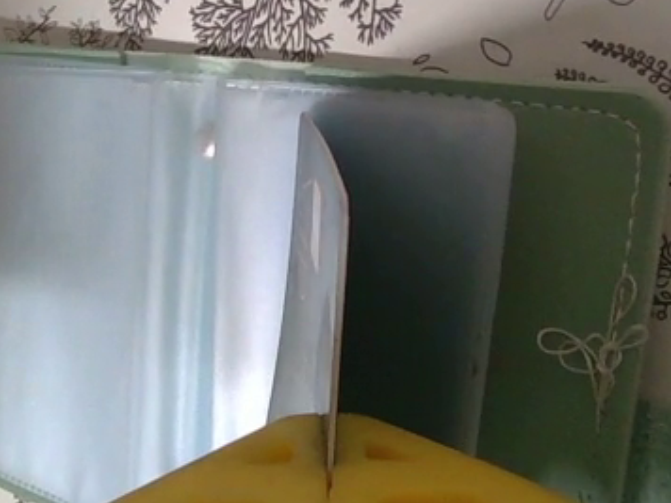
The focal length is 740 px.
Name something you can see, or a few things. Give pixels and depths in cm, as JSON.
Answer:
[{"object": "card holder", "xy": [70, 266], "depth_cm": 15.9}]

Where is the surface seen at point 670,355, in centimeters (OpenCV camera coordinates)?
(4.4, 1.4, 10.0)

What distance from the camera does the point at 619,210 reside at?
10.0cm

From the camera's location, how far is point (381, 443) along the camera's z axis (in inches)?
3.33

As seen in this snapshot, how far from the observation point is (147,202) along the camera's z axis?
5.67 inches

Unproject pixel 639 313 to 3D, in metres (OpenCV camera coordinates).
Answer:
(0.041, 0.008, 0.101)

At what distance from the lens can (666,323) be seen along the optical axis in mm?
100

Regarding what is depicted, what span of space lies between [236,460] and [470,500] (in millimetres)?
24

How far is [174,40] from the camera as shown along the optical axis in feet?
0.462

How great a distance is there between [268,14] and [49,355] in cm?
9.3

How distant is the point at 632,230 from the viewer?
100 mm

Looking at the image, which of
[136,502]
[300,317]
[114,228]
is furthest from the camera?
[114,228]

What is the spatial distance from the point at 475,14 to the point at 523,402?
5.7cm

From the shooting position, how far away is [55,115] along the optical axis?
6.12 inches

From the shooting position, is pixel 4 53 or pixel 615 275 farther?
pixel 4 53

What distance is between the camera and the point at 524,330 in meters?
0.109

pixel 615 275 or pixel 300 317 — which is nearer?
pixel 615 275

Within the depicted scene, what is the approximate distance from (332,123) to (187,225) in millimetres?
38
